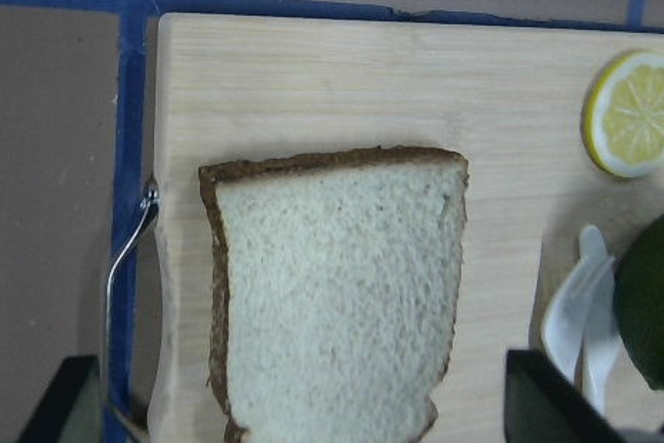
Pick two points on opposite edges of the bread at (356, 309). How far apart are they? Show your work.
Real span ≈ 10.0 cm
Endpoints: (212, 317), (455, 304)
Apparent span = sqrt((455 - 212)^2 + (317 - 304)^2) = 243 px
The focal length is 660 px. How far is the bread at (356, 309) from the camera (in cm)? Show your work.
Distance from the camera = focal length * real span / apparent span = 660 * 10.0 / 243 = 27.2 cm
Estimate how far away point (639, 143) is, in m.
0.303
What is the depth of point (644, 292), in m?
0.295
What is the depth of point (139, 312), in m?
0.257
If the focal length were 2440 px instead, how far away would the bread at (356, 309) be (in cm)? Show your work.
Distance from the camera = focal length * real span / apparent span = 2440 * 10.0 / 243 = 100.4 cm
